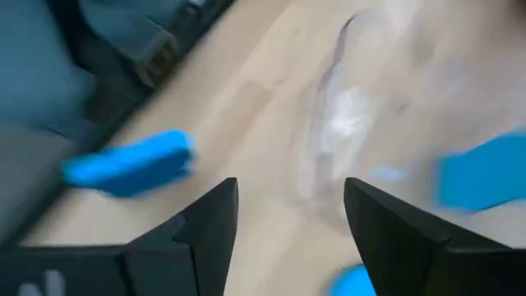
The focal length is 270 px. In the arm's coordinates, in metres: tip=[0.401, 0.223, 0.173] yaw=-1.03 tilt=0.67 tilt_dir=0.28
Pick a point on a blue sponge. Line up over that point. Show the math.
Blue sponge: pixel (123, 171)
Where the gripper would land: (241, 211)
Offset right in the image ≈ -0.082 m
Offset up in the image ≈ 0.017 m
Image right, in the arm's axes = (cos(yaw), sin(yaw)) = (cos(-1.03), sin(-1.03)) = (0.515, -0.857)
Image up, in the arm's axes = (-sin(yaw), cos(yaw)) = (0.857, 0.515)
Move = offset right × image right + offset up × image up = -0.082 × (0.515, -0.857) + 0.017 × (0.857, 0.515) = (-0.028, 0.079) m
Goal = tip + move = (0.401, 0.223) + (-0.028, 0.079) = (0.373, 0.302) m
Length of the move = √((-0.028)² + 0.079²) = 0.084 m
Lined up to begin with (within 0.02 m)? 0.084 ≥ 0.02, so no
